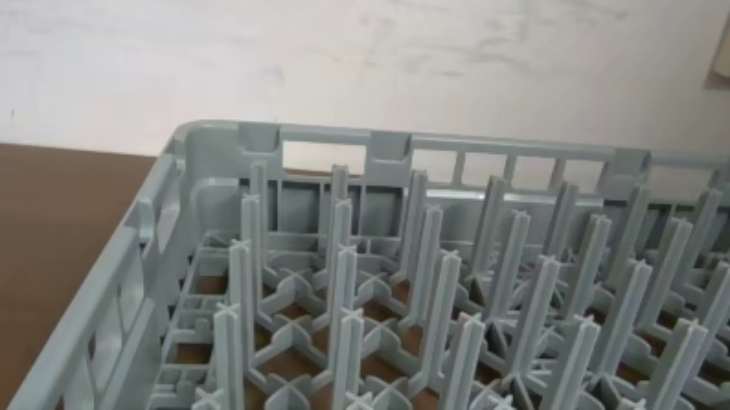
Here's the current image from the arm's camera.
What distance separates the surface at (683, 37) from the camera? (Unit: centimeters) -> Around 58 cm.
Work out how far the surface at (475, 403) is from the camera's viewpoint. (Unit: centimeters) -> It's about 31 cm away.
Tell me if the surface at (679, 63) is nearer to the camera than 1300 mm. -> Yes.
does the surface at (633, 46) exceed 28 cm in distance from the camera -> Yes.
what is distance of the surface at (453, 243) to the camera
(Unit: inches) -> About 18 in.
